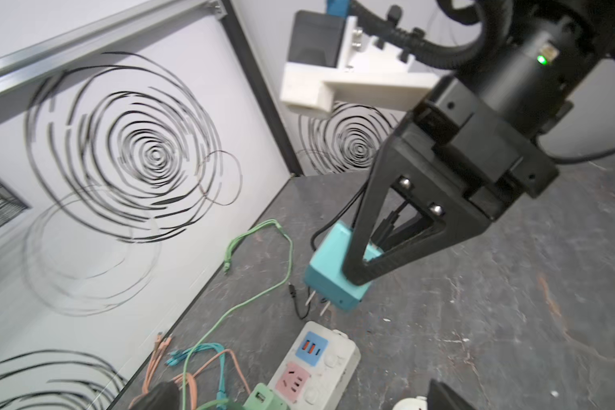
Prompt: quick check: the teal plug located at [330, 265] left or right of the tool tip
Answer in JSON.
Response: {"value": "right"}

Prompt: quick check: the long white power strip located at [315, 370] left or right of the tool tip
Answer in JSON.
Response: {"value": "right"}

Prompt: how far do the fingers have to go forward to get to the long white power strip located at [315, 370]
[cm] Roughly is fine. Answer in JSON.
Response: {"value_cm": 16}

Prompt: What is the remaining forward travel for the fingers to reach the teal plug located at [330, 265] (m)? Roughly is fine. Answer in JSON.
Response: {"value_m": 0.09}

